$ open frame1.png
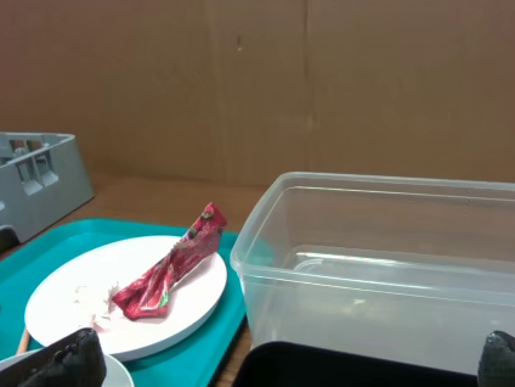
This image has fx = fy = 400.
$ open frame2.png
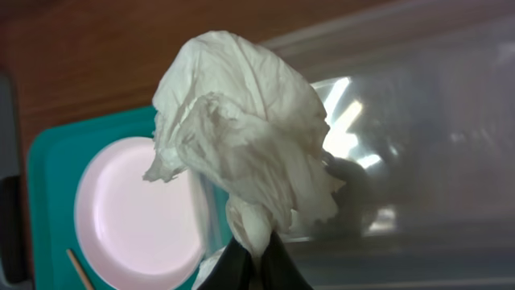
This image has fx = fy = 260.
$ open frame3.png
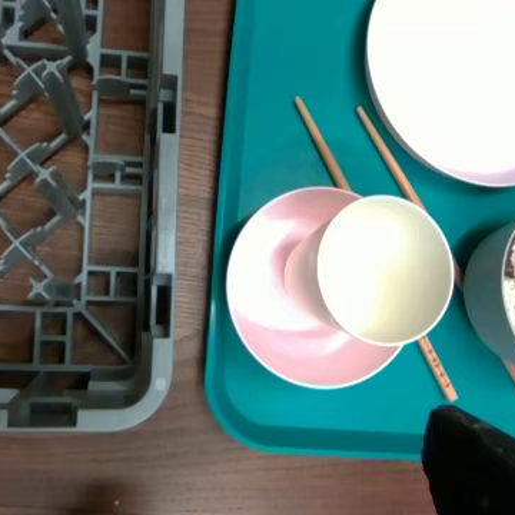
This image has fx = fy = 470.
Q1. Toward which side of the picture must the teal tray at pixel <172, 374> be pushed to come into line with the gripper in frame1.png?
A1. Right

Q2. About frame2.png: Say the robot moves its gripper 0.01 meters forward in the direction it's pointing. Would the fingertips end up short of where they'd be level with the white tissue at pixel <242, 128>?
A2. Yes

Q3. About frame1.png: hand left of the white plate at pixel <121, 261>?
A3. No

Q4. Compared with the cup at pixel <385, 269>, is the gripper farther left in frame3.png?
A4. Yes

